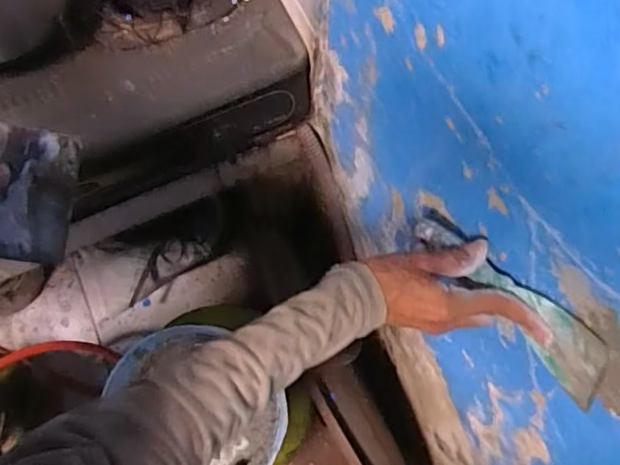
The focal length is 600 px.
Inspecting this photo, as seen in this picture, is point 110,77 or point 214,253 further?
point 214,253

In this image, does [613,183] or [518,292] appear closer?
[613,183]

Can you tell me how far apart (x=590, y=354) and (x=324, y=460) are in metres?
0.604

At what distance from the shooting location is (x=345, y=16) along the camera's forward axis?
64.4cm

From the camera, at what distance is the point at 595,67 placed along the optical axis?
12.97 inches

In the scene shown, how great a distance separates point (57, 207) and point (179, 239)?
2.685 feet

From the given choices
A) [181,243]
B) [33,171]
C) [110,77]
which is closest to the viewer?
[33,171]

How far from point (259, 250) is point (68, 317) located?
1.551 ft

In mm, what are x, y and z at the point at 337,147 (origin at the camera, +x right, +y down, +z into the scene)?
(39, -121, 855)

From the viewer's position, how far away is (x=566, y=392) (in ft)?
1.628

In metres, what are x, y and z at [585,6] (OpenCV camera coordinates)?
(0.144, -0.118, 0.319)

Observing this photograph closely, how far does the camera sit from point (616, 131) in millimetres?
332

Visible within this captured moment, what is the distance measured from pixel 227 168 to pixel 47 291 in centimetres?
71.9

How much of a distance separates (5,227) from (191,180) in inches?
15.94

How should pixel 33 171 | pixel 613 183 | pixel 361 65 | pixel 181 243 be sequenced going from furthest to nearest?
1. pixel 181 243
2. pixel 361 65
3. pixel 33 171
4. pixel 613 183

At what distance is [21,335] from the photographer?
4.510 ft

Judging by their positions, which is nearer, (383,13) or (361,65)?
(383,13)

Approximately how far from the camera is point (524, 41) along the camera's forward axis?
1.242 ft

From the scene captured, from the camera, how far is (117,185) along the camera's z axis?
808 millimetres

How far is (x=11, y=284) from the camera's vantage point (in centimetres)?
124.1

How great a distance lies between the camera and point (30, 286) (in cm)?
138.6

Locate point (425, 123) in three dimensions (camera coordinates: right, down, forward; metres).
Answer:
(0.106, -0.100, 0.557)

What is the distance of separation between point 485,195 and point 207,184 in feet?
1.744
